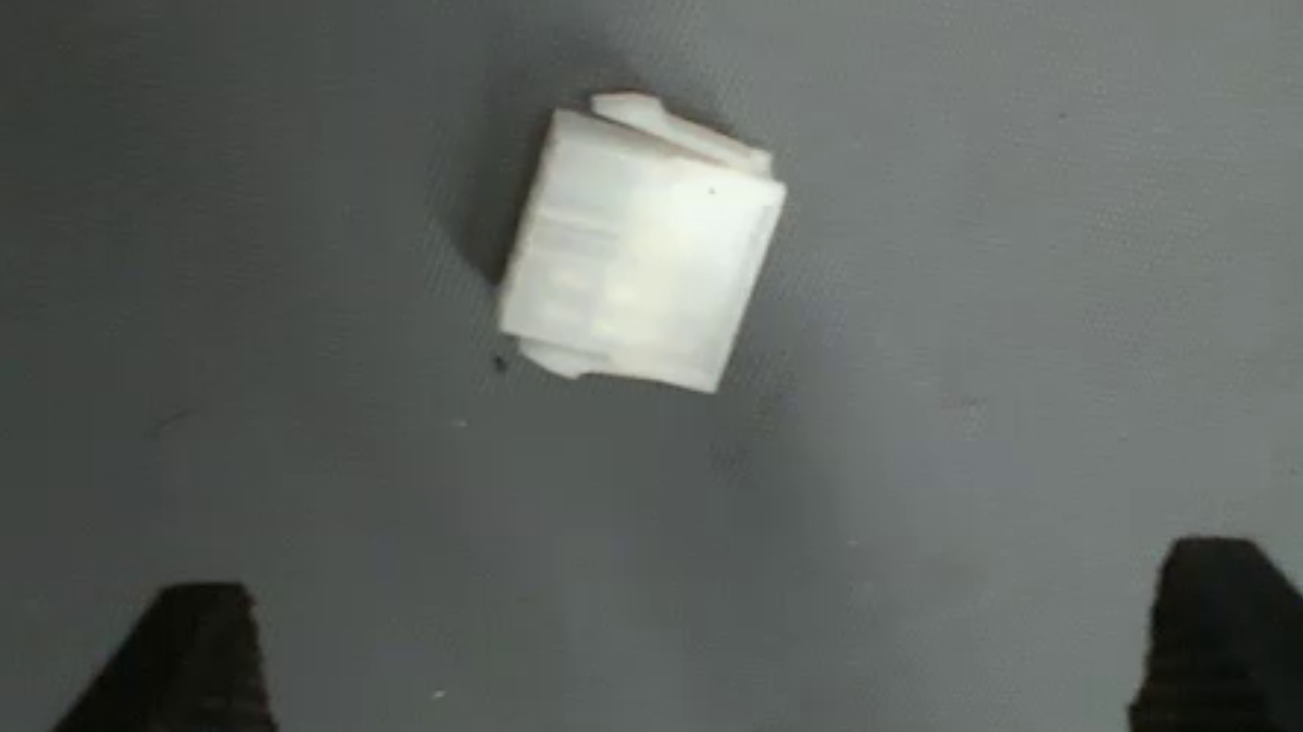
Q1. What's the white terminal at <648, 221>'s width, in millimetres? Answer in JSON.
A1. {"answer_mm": 24}

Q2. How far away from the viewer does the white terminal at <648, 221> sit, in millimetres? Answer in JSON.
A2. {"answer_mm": 175}

